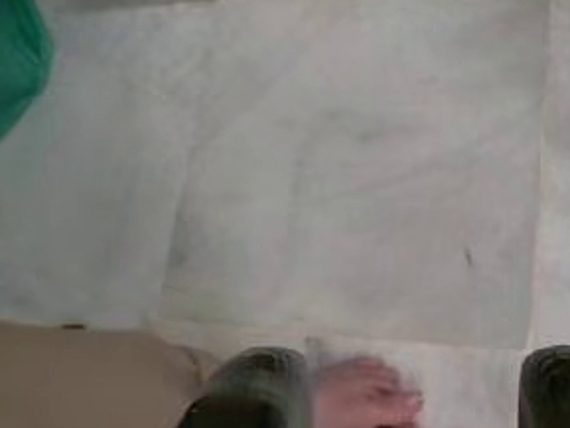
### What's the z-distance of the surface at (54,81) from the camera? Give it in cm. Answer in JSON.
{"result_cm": 94}

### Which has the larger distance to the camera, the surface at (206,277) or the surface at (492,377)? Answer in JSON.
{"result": "surface at (206,277)"}

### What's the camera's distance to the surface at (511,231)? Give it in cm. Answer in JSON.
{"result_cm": 68}

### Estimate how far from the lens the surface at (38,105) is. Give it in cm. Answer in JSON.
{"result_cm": 95}

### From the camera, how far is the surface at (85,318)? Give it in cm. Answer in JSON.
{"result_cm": 89}

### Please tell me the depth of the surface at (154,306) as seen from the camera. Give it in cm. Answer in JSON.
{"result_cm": 85}

